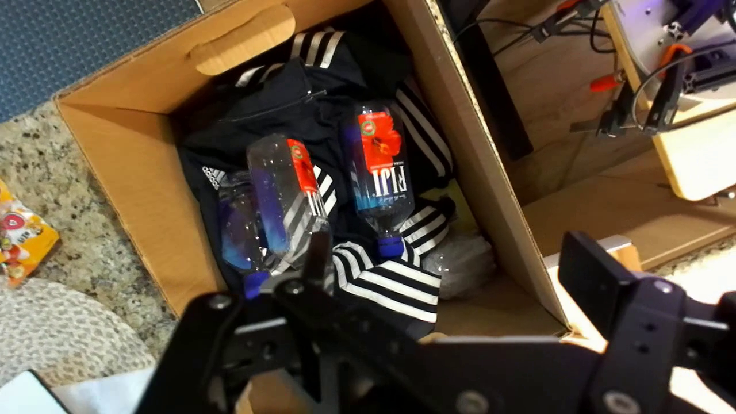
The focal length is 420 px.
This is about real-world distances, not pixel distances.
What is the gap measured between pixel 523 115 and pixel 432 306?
1.20 meters

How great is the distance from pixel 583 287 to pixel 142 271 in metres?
0.52

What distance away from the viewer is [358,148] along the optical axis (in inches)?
18.71

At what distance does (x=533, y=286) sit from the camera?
1.438 feet

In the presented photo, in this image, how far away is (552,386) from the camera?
3.33 inches

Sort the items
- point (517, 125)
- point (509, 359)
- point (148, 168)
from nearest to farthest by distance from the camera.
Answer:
point (509, 359) < point (148, 168) < point (517, 125)

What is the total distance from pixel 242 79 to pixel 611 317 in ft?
1.50

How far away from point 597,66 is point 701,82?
1.09 meters

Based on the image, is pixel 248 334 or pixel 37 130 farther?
pixel 37 130

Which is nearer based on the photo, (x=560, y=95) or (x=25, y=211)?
(x=25, y=211)

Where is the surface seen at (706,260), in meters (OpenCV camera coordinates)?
(0.591, 0.092, 0.742)

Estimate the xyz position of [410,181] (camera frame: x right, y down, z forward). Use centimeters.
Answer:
(4.7, -3.0, 49.0)

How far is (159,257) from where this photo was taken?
0.39 meters

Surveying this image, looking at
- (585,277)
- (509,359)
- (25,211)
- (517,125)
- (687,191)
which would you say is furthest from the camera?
(517,125)

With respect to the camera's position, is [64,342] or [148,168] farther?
[64,342]

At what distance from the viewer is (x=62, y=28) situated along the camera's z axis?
117.3 centimetres

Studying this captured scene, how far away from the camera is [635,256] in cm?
60.2

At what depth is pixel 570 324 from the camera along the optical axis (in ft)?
1.34

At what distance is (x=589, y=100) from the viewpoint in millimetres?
1477

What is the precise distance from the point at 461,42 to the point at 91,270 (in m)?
1.24

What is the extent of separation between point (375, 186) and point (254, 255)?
0.16 meters

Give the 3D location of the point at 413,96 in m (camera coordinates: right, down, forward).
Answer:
(0.053, -0.139, 0.525)

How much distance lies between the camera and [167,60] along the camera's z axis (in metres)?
0.38
